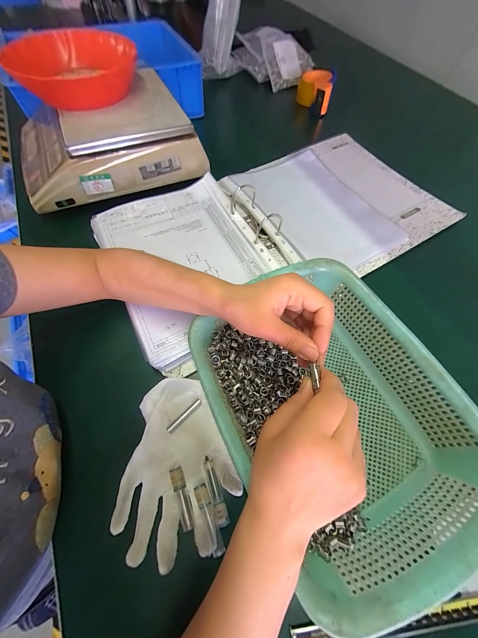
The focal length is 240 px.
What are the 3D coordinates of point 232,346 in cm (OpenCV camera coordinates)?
(-0.8, 3.6, 30.1)

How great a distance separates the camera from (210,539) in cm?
23.5

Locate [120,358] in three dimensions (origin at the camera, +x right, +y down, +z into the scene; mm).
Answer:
(-170, 57, 338)

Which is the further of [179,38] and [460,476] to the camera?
[179,38]

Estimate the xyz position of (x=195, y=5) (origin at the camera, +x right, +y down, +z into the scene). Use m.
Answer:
(-0.164, -1.167, 0.875)

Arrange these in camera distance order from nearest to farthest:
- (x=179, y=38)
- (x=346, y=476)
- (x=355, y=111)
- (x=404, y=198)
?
1. (x=346, y=476)
2. (x=404, y=198)
3. (x=179, y=38)
4. (x=355, y=111)

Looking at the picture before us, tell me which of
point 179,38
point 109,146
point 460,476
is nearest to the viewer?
point 460,476

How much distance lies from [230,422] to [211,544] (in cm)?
12.4

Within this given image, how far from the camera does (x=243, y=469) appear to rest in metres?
0.210

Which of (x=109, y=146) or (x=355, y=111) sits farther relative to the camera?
(x=355, y=111)

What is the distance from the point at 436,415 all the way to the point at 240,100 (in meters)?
0.913

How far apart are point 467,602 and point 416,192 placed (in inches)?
24.25

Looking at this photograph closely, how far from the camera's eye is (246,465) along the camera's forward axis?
21.2 centimetres

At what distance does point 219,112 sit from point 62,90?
504 mm

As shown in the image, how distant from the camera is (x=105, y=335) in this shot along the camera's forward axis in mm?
349

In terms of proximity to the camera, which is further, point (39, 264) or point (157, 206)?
point (157, 206)

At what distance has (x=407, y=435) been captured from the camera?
277mm

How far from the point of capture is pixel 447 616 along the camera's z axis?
215mm

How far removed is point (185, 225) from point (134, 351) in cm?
23.1

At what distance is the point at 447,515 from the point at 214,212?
48.6cm

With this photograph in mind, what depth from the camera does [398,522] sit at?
0.750 ft

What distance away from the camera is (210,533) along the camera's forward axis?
237 mm

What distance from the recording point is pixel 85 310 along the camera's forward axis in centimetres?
35.3
